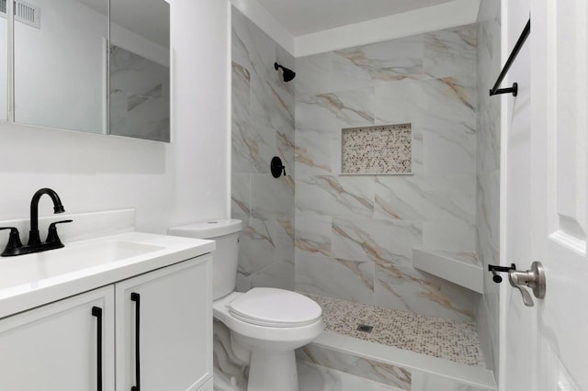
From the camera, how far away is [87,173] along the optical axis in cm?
125

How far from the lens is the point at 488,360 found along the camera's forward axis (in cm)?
173

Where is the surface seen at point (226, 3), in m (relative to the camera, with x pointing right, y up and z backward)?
(-0.44, 1.24, -2.02)

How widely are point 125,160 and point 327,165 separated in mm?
1743

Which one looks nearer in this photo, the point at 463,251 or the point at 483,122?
the point at 483,122

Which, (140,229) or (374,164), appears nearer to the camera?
(140,229)

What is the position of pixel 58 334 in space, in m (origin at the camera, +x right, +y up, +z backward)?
(-0.53, -0.31, -0.71)

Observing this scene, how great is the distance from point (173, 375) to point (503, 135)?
1506mm

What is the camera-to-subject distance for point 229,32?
2.04 m

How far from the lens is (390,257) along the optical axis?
2557 millimetres

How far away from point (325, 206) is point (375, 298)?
87cm

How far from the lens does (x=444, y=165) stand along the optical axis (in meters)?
2.36

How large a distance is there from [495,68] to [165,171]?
1687mm

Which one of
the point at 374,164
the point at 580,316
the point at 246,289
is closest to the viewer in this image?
the point at 580,316

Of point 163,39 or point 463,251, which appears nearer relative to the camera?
point 163,39

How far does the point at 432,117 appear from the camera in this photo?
2400 mm

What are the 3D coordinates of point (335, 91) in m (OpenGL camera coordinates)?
(0.36, 0.91, -2.74)

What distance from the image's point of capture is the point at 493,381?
1.58 meters

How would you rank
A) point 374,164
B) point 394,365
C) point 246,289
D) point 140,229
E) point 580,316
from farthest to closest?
1. point 374,164
2. point 246,289
3. point 394,365
4. point 140,229
5. point 580,316

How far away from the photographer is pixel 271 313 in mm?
1521

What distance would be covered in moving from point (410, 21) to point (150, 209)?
234 centimetres

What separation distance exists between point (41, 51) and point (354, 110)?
2117 millimetres

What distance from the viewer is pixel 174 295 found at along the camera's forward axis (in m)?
1.01
